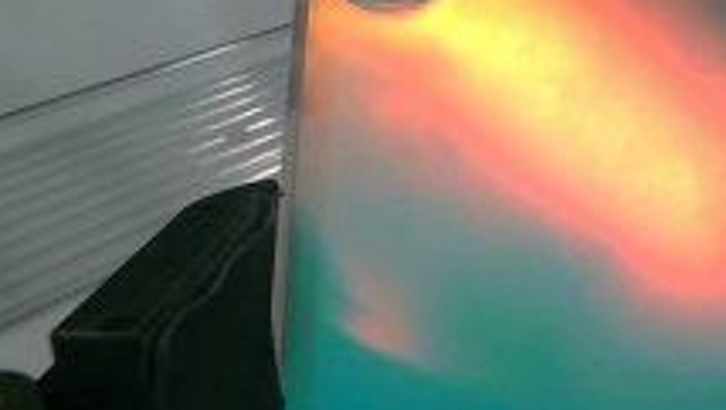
Q: How far off is point column 127, row 228 from point column 571, row 25 in cm?
A: About 23.1 centimeters.
Q: Kindly provide the distance between point column 171, row 323 and point column 378, row 330. Give it in cm.
A: About 2.6 centimeters.
Q: Point column 127, row 228 and point column 571, row 25: which is further from the camera?
A: Point column 127, row 228.
Q: At what distance from the camera does point column 503, row 249 appear in cm?
A: About 8.1 centimeters.
Q: Find the depth of point column 581, row 354. Give it in cm.
A: About 7.9 centimeters.
Q: Distance of point column 503, row 232 from the lens in cm?
A: About 8.1 centimeters.
